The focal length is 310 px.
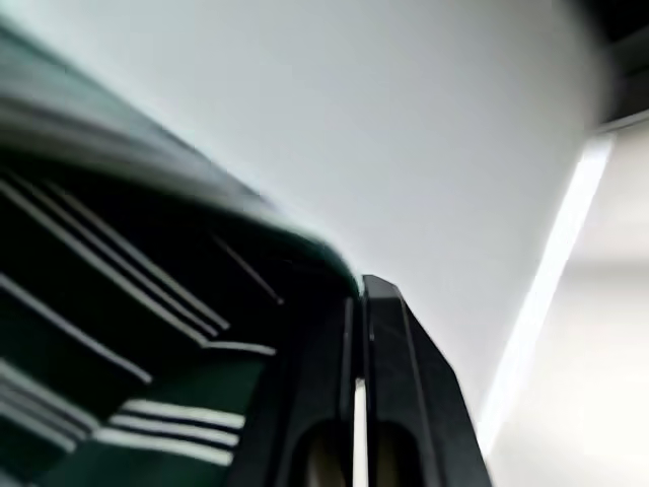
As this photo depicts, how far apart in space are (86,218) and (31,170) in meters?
0.03

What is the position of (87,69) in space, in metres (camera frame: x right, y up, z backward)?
(-0.122, 0.095, -0.153)

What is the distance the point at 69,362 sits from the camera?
147mm

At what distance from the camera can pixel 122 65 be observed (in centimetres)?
22.8

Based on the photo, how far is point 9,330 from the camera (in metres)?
0.14

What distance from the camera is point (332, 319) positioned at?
0.221 feet

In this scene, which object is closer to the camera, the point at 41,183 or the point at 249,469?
the point at 249,469

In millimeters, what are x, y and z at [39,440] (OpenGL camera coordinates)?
(-139, -86, -143)

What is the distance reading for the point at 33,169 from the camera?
139 mm

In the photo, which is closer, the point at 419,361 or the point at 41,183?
the point at 419,361

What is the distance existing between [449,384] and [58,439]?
0.19 metres

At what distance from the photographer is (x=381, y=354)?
64 mm

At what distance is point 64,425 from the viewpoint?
14.8cm

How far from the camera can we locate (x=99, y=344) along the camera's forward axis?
0.483 feet

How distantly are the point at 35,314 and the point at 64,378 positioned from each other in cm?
3.4
